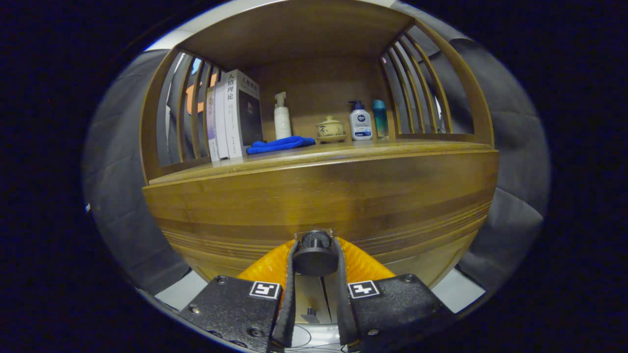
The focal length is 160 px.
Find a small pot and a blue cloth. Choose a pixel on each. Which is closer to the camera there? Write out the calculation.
Small pot: pixel (330, 128), depth ~ 38.1 cm
Blue cloth: pixel (295, 141), depth ~ 33.5 cm
Depths: 33.5 < 38.1
Closer to the camera: blue cloth
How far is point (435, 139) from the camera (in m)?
0.251
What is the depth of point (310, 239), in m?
0.123
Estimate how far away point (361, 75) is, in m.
0.395
